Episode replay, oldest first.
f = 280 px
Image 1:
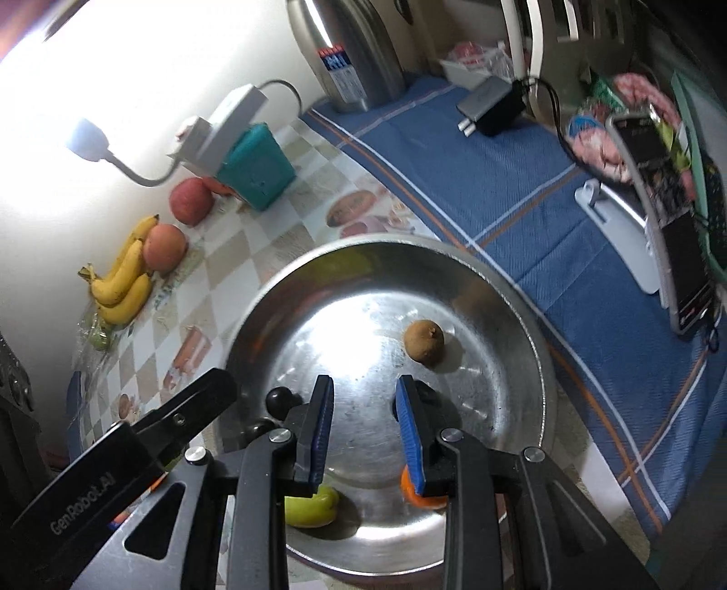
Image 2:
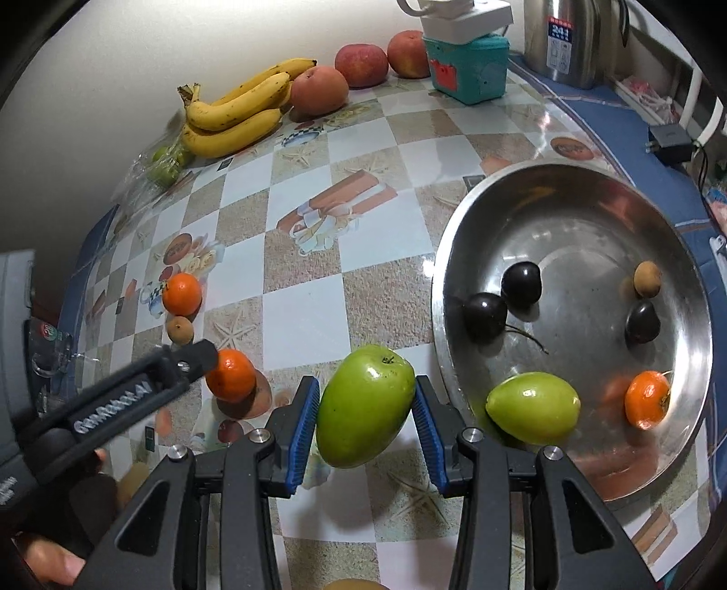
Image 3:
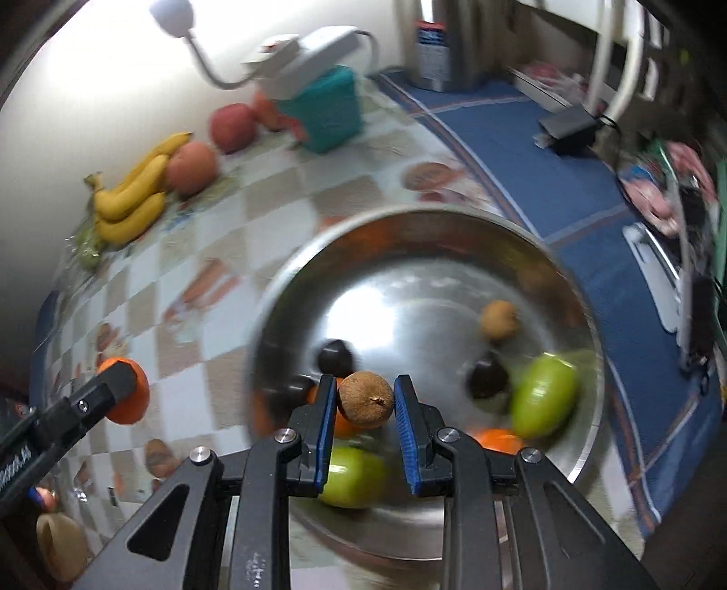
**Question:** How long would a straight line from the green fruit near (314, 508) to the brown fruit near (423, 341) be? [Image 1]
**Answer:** 12.5 centimetres.

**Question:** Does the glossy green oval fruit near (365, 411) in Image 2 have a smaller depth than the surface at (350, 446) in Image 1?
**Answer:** Yes.

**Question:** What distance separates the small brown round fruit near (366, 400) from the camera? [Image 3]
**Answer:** 11.3 centimetres.

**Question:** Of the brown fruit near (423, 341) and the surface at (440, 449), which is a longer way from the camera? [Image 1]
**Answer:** The brown fruit near (423, 341).

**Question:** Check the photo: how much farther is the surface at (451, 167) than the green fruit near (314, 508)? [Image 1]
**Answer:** 9.6 centimetres.

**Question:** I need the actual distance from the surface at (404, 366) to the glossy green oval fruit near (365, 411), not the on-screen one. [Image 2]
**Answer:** 2.4 centimetres.

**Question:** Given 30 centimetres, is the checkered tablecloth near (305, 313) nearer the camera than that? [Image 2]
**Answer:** Yes.

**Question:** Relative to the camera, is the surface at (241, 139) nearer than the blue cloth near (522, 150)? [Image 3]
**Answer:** No.

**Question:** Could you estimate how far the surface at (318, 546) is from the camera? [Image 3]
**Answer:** 14.3 centimetres.

